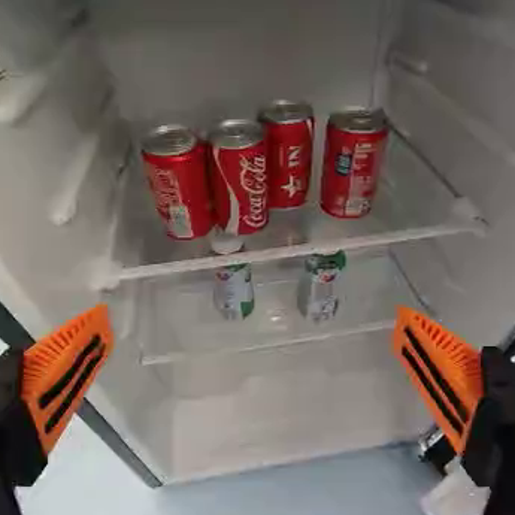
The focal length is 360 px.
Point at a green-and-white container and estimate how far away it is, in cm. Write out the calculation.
Location: (320, 282)
Edge pixels: (298, 281), (338, 288)
Size in the image = √((338 − 298)² + (288 − 281)²) = 41 px
True size ≈ 5.1 cm
Depth = focal length × true size / size in the image = 360 × 5.1 / 41 = 44.8 cm
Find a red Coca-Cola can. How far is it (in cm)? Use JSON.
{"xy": [173, 153], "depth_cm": 31.4}
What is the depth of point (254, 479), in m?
0.550
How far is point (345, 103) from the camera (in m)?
0.541
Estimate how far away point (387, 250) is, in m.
0.553
